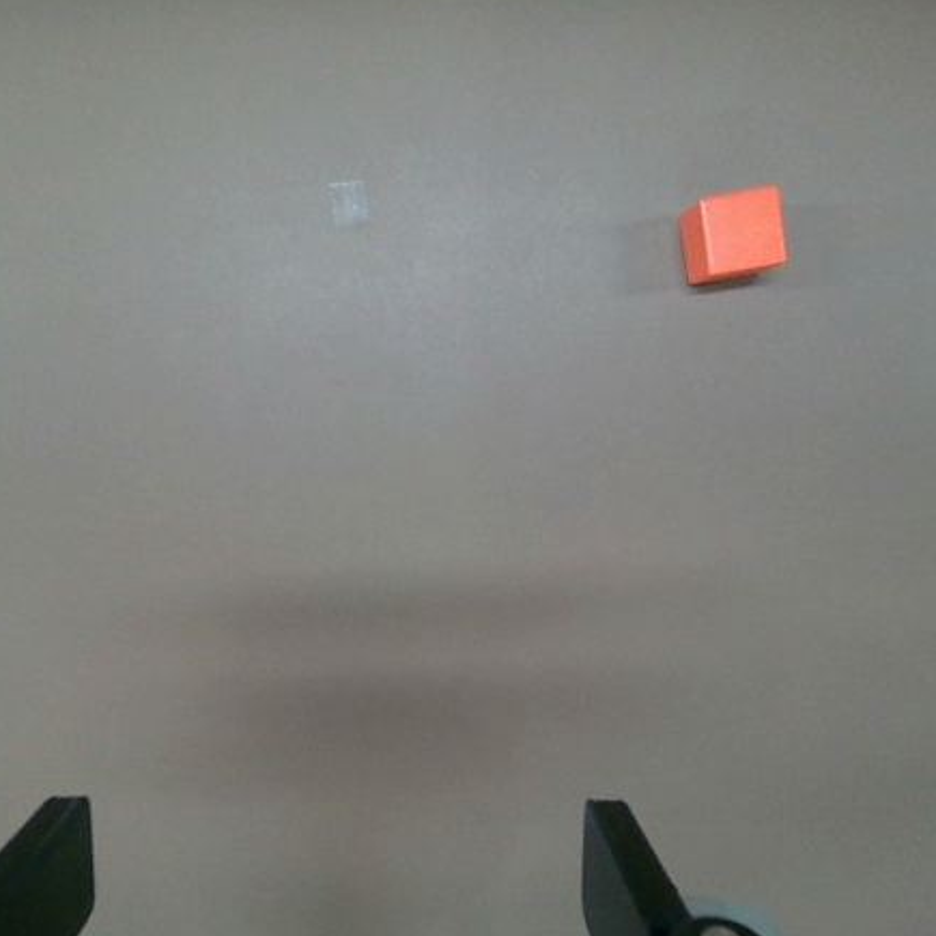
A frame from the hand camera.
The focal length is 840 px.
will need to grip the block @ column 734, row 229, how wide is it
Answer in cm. 6.0 cm.
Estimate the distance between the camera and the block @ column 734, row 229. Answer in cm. 52.6 cm.
